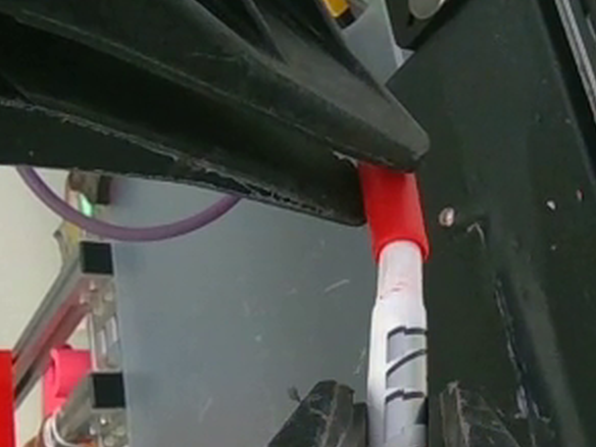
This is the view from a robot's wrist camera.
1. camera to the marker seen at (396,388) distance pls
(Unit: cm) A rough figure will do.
14 centimetres
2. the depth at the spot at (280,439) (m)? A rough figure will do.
0.11 metres
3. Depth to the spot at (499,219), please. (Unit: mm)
359 millimetres
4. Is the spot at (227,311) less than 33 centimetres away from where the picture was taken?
no
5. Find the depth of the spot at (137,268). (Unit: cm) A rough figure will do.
74 centimetres
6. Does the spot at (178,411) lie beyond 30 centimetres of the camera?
yes
